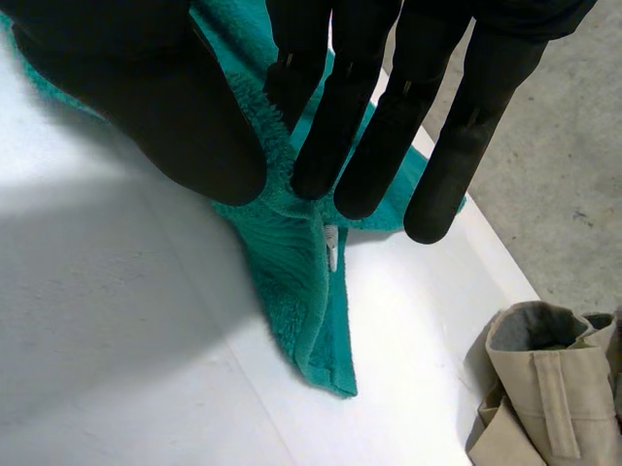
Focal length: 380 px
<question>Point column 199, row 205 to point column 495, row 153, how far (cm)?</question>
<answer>My estimate is 53.0 cm.</answer>
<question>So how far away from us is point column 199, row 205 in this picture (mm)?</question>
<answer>Maybe 173 mm.</answer>
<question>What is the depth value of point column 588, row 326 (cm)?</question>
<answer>Its depth is about 30.3 cm.</answer>
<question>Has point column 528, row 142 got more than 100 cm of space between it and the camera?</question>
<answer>No</answer>
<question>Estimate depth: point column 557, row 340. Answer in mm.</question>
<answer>352 mm from the camera.</answer>
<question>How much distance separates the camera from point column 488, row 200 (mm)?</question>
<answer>Around 592 mm.</answer>
